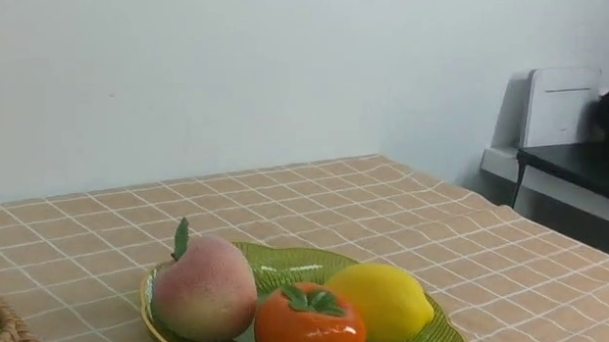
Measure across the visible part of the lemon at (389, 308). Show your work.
True size ≈ 7.0 cm
Opposite edges: (357, 264), (411, 337)
Size in pixels = sqrt((411 - 357)^2 + (337 - 264)^2) = 91 px
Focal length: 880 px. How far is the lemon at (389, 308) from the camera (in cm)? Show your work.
Depth = focal length * true size / size in pixels = 880 * 7.0 / 91 = 67.7 cm
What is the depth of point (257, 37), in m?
1.03
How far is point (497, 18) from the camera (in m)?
1.32
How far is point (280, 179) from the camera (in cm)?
110.3
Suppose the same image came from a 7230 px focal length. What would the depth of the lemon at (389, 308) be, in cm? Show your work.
Depth = focal length * true size / size in pixels = 7230 * 7.0 / 91 = 556.2 cm
